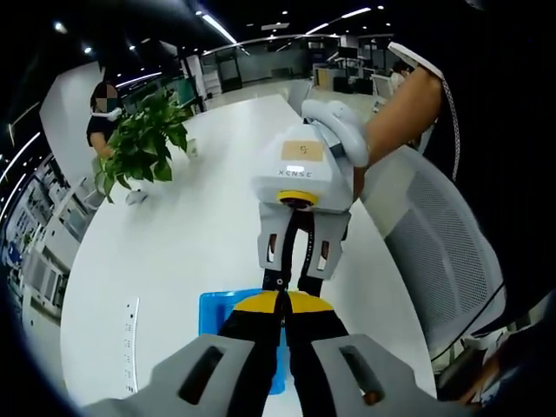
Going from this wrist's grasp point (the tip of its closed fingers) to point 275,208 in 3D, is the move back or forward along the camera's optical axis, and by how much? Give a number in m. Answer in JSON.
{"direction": "forward", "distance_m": 0.056}

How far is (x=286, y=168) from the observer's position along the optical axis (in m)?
0.11

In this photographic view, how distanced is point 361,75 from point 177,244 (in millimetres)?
5907

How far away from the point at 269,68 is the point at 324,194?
21.340 ft

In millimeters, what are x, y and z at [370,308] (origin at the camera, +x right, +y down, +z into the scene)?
(150, 168, 251)

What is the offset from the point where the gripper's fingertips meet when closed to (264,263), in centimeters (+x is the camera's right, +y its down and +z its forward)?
(-2.0, -0.7, 5.3)

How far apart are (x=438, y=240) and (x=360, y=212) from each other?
0.19m

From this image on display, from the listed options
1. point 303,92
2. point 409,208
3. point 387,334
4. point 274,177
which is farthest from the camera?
point 303,92

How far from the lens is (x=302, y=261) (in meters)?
0.34

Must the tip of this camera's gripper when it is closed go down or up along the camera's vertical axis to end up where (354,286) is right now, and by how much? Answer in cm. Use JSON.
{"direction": "down", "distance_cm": 7.7}

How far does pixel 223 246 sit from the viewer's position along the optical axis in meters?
0.39

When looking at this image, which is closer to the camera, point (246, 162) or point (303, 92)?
point (246, 162)

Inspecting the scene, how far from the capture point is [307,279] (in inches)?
6.13

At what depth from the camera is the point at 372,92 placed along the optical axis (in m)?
3.82

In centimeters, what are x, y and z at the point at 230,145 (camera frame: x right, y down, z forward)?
(-22.3, -27.7, 74.0)

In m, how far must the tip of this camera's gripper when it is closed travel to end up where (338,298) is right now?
0.21

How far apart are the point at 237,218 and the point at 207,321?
0.26m

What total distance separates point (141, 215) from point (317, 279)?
2.085 ft

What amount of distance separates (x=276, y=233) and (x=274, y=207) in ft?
0.08

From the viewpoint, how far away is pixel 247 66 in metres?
4.59

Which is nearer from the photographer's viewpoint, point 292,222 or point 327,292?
point 292,222

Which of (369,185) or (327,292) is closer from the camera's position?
(327,292)

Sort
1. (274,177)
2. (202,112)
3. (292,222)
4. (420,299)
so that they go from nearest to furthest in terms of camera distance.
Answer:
(274,177) → (292,222) → (420,299) → (202,112)

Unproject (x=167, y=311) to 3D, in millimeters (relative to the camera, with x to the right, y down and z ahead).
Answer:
(-237, 211, 281)

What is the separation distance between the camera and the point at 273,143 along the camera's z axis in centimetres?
11.8

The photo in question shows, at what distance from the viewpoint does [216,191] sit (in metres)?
0.53

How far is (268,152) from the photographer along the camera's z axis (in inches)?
4.57
